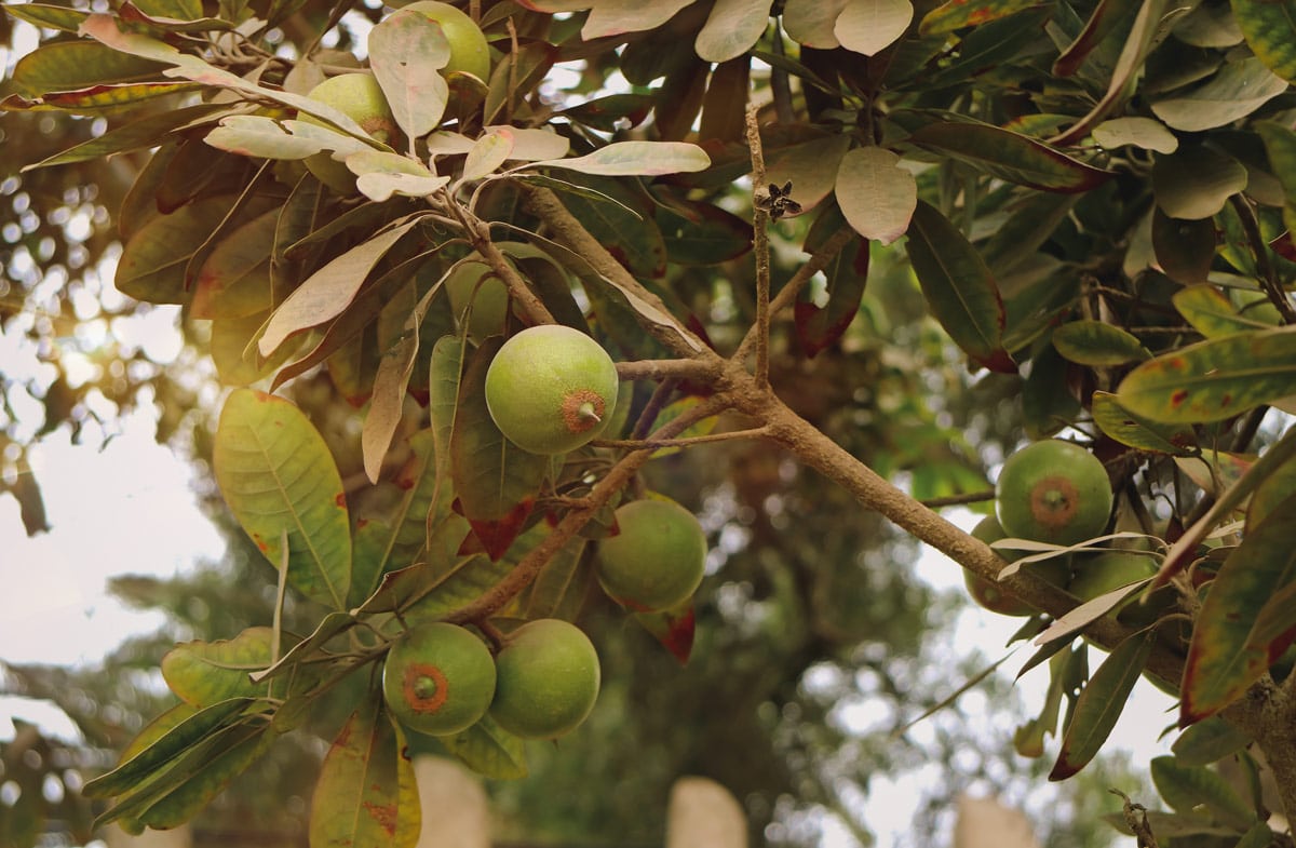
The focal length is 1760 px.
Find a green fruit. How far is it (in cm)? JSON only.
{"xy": [551, 389], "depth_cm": 76.7}
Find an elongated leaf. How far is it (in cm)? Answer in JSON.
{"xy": [285, 490], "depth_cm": 89.2}
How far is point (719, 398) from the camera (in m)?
0.850
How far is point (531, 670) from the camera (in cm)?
87.7
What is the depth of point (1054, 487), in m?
0.906
